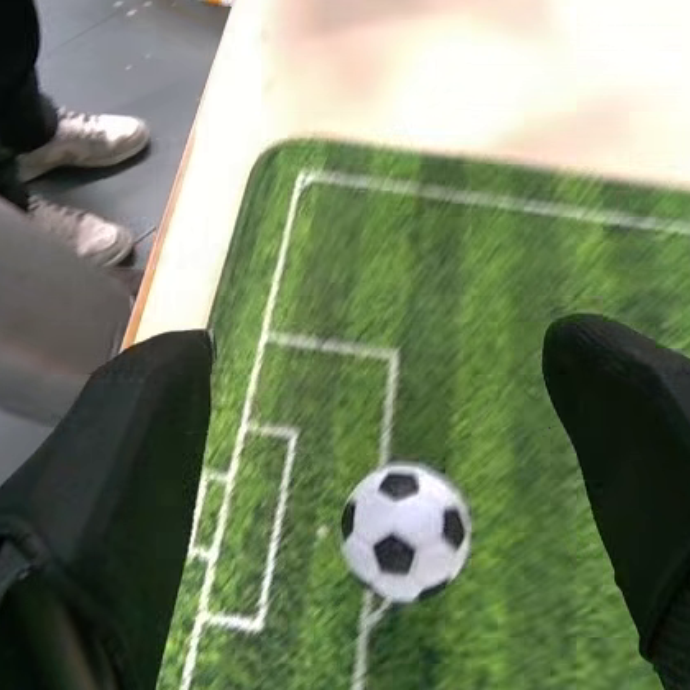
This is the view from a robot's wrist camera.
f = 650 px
Could a parallel gripper set to 10 millimeters close around the soccer ball near (x=404, y=518)?
Nope.

